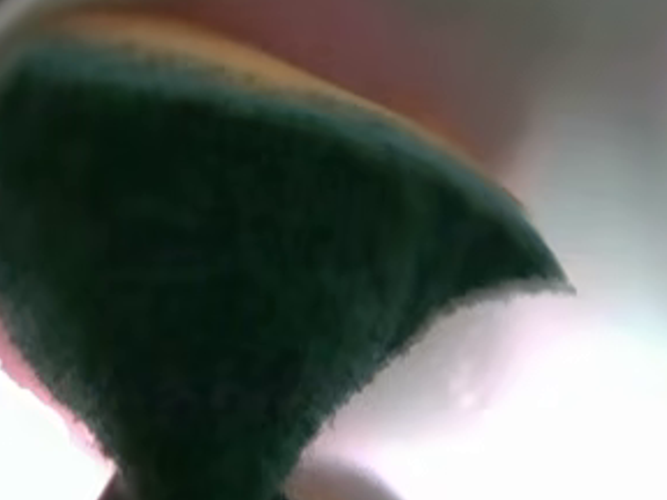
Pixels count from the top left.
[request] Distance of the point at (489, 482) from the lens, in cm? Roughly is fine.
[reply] 11
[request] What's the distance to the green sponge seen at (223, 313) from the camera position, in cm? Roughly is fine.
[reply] 7
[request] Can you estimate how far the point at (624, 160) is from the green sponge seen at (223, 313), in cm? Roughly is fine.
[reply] 5
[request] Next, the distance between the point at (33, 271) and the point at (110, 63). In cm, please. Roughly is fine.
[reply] 2
